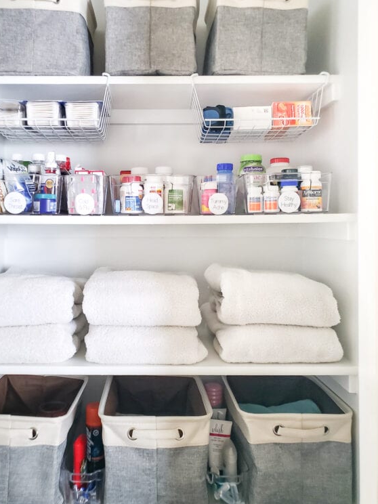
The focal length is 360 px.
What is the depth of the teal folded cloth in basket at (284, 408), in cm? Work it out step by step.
Opposite edges: (239, 406), (318, 406)
True span ≈ 23.5 cm
Span in the image = 318 - 239 = 79 px
Depth = focal length · true span / span in the image = 360 · 23.5 / 79 = 107.1 cm
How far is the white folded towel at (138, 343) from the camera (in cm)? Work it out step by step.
Opposite edges: (85, 346), (206, 347)
True span ≈ 32.5 cm
Span in the image = √((206 - 85)² + (347 - 346)²) = 121 px
Depth = focal length · true span / span in the image = 360 · 32.5 / 121 = 96.7 cm
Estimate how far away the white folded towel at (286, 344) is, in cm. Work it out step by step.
Opposite edges: (213, 344), (341, 344)
True span ≈ 34.7 cm
Span in the image = 341 - 213 = 128 px
Depth = focal length · true span / span in the image = 360 · 34.7 / 128 = 97.6 cm
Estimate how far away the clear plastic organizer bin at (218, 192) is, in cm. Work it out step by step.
Opposite edges: (216, 176), (216, 215)
True span ≈ 11.5 cm
Span in the image = 215 - 176 = 39 px
Depth = focal length · true span / span in the image = 360 · 11.5 / 39 = 106.2 cm
